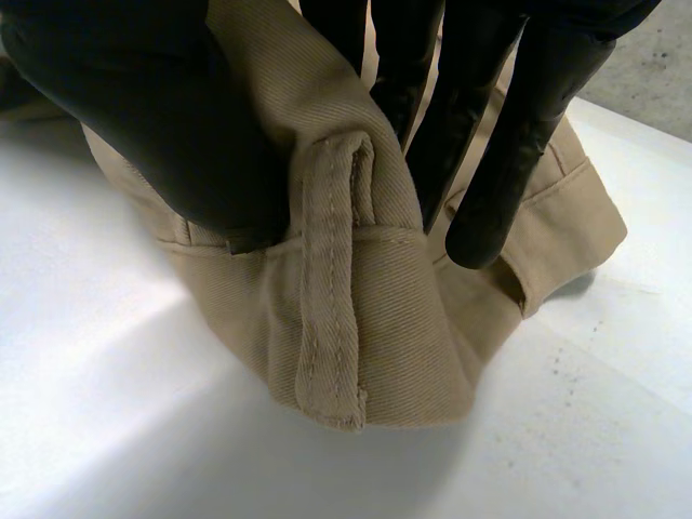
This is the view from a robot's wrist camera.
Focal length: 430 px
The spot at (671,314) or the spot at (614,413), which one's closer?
spot at (614,413)
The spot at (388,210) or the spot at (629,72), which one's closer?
spot at (388,210)
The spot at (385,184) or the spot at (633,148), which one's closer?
spot at (385,184)
